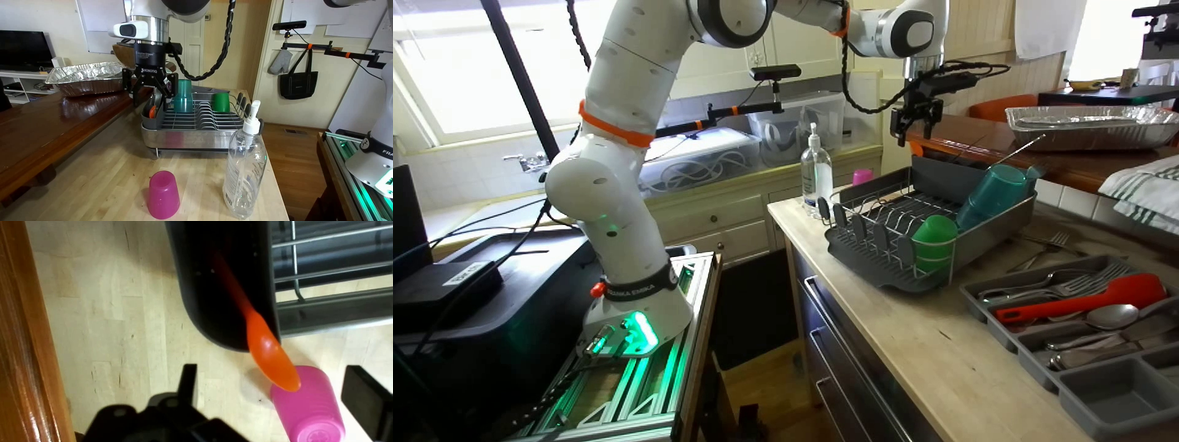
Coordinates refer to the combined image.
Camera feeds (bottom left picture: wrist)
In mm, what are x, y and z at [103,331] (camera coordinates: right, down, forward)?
(-112, 0, 373)

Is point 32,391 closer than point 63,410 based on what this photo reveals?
Yes

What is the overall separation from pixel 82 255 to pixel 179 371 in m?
0.175

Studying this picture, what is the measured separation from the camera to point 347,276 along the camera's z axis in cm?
27.4

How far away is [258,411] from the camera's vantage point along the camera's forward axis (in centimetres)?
40.1

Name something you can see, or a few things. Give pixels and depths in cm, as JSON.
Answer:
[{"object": "orange spoon", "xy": [270, 354], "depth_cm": 16.5}, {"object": "grey cutlery holder", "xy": [189, 292], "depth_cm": 18.5}]

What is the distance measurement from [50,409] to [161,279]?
0.169 metres

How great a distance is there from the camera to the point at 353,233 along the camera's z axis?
257 millimetres

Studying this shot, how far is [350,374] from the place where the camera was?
0.483ft

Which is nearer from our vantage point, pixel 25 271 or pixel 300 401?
pixel 25 271

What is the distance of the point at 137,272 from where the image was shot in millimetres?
339

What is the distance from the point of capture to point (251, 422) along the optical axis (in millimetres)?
409

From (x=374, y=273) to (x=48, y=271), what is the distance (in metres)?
0.334

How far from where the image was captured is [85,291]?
13.95 inches

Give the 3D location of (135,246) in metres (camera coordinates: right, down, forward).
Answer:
(-0.063, -0.089, 0.327)

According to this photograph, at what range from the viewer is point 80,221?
0.323 m

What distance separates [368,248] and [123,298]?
0.252 meters

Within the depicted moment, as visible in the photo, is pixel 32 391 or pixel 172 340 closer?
pixel 32 391
